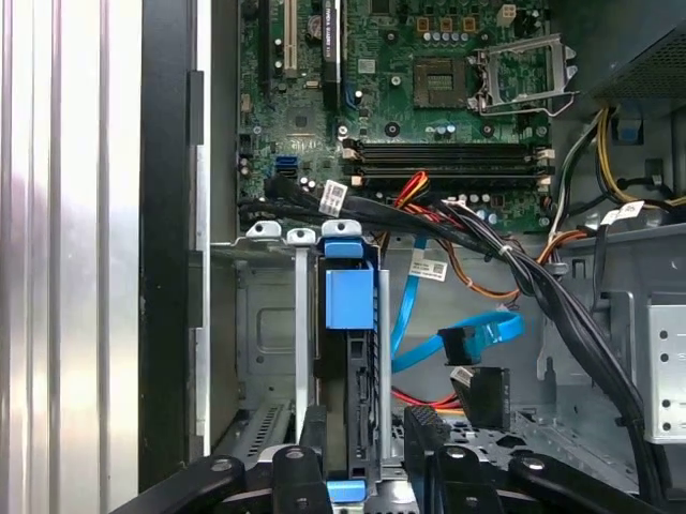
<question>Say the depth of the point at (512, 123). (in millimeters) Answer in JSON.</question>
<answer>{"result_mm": 336}</answer>
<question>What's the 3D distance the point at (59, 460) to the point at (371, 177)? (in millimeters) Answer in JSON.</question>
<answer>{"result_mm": 334}</answer>
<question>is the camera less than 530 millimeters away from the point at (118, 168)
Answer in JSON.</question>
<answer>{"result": true}</answer>
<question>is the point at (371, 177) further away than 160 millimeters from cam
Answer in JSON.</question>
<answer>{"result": true}</answer>
